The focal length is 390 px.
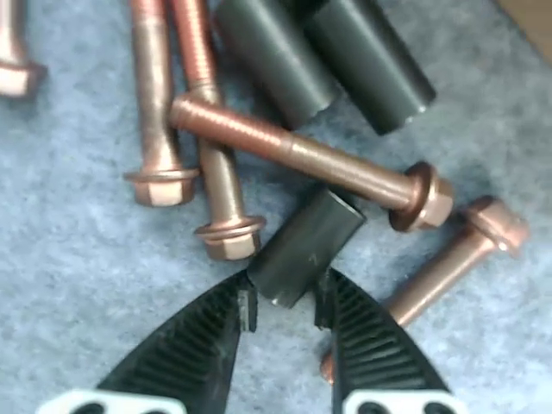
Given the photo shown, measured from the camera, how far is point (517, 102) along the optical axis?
0.107m

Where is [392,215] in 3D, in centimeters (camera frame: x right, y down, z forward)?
(3.0, 0.2, 11.0)

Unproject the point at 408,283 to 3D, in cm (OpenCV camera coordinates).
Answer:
(3.7, 2.3, 11.8)

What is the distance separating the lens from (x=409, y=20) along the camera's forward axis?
10.3 cm

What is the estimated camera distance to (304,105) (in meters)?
0.094

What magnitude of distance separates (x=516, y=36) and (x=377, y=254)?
0.070 m

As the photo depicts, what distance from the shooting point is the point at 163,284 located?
0.124 metres

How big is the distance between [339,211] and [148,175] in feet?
0.167

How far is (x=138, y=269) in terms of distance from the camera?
0.403ft

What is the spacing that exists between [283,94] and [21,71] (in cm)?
6.6

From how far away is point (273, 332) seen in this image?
127 mm

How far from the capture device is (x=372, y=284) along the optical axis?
122 mm

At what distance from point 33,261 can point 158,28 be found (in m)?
0.082

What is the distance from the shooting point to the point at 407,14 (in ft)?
0.336

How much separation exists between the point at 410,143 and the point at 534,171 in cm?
3.6

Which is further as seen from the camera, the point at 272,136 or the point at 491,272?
the point at 491,272

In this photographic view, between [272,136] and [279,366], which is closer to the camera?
[272,136]

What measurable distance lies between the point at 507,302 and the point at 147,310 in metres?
0.114

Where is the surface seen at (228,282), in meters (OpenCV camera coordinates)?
(-0.017, 0.022, 0.116)

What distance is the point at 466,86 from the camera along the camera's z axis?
106mm

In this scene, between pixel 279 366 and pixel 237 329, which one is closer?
pixel 237 329
